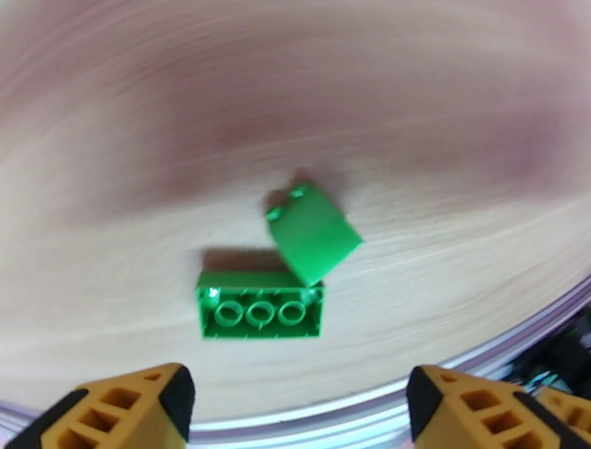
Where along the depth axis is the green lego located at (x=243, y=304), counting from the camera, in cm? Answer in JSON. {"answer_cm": 14.8}
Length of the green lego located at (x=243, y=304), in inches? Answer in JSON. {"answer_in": 2.4}
